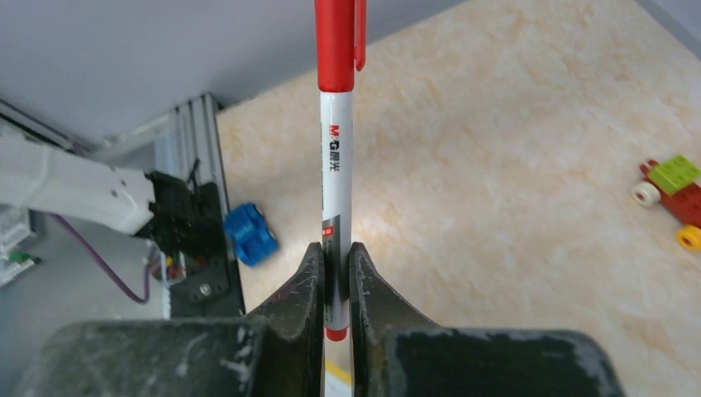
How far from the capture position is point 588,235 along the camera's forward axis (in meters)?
0.43

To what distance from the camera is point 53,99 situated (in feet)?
2.04

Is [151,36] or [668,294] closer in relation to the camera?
[668,294]

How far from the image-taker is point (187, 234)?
0.49 m

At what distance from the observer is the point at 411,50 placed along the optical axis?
2.014ft

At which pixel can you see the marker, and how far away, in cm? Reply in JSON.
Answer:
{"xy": [336, 165], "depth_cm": 11.3}

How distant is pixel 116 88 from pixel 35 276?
370mm

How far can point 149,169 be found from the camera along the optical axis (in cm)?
67.0

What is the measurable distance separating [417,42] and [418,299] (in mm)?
432

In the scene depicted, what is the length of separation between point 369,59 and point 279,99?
17.7 cm

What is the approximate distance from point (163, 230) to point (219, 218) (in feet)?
0.40

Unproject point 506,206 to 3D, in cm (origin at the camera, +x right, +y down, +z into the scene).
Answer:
(20.4, 0.7, 46.9)

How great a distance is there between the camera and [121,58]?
1.958ft

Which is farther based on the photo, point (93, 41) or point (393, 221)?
point (93, 41)

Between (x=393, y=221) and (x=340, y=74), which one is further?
(x=393, y=221)

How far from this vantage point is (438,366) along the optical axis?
0.03m

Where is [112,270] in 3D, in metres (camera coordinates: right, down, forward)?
(-0.401, 0.116, 0.597)

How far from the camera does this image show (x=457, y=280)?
17.70 inches
